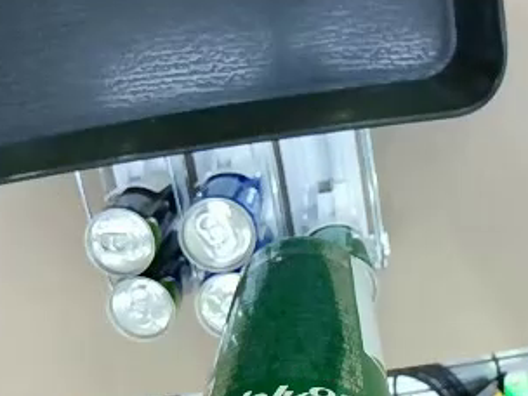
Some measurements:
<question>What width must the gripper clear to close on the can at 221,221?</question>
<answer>Approximately 5.0 cm.</answer>
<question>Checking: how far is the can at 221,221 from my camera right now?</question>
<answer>Roughly 41.7 cm from the viewpoint.</answer>
